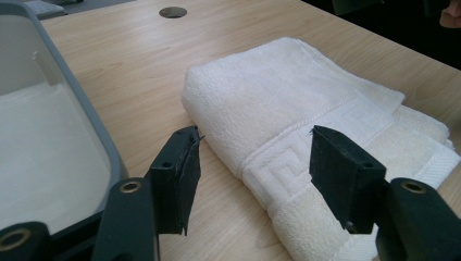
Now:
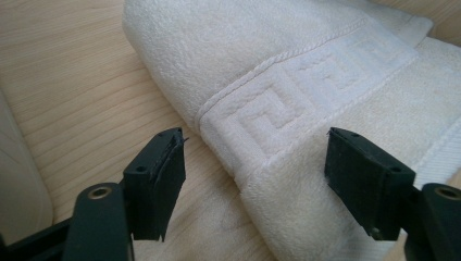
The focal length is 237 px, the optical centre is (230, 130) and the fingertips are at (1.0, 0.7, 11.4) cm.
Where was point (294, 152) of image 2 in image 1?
[307, 192]
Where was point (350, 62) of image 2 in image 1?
[344, 127]
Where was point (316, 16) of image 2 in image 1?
[319, 93]
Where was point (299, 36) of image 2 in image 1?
[308, 109]
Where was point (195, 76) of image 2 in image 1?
[239, 140]
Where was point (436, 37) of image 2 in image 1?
[408, 106]
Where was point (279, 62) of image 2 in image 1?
[295, 130]
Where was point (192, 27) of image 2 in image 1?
[236, 106]
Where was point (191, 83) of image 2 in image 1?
[237, 144]
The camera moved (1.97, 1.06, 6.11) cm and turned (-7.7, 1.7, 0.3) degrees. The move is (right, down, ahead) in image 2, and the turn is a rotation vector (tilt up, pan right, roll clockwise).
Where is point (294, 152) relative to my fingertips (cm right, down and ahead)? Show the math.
In image 1: (307, 192)
Lens distortion: small
Without the rotation = (307, 192) rotated by (7.7, -1.7, -0.3) degrees = (298, 158)
Shift in y = 158 - 152 = 6 px, too small to triangulate
Depth ≈ 11.0 cm
Right of the camera = (x - centre x) · depth / focal length = (294 - 230) · 11.0 / 237 = 3.0 cm
Down from the camera = (y - centre y) · depth / focal length = (152 - 130) · 11.0 / 237 = 1.0 cm
From the fingertips = (right, down, depth) - fingertips = (3.0, 1.0, 11.0) - (1.0, 0.7, 11.4) = (2.0, 0.3, -0.4) cm
Between the fingers? yes
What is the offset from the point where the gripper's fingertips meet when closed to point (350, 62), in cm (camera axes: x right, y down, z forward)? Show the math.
In image 1: (344, 127)
Lens distortion: small
Without the rotation = (344, 127) rotated by (7.7, -1.7, -0.3) degrees = (337, 95)
Shift in y = 95 - 62 = 33 px
Pixels from centre = 95 - 130 = -35 px
Depth = (focal length · move down - pixels from centre · move ahead) / shift = (237 · 1.06 - (-35) · 6.11) / 33 = (251.22 - (-213.85)) / 33 = 465.07 / 33 = 14.1 cm
Right of the camera = (x - centre x) · depth / focal length = (350 - 230) · 14.1 / 237 = 7.1 cm
Down from the camera = (y - centre y) · depth / focal length = (62 - 130) · 14.1 / 237 = -4.0 cm
From the fingertips = (right, down, depth) - fingertips = (7.1, -4.0, 14.1) - (1.0, 0.7, 11.4) = (6.1, -4.7, 2.7) cm
Between the fingers? no
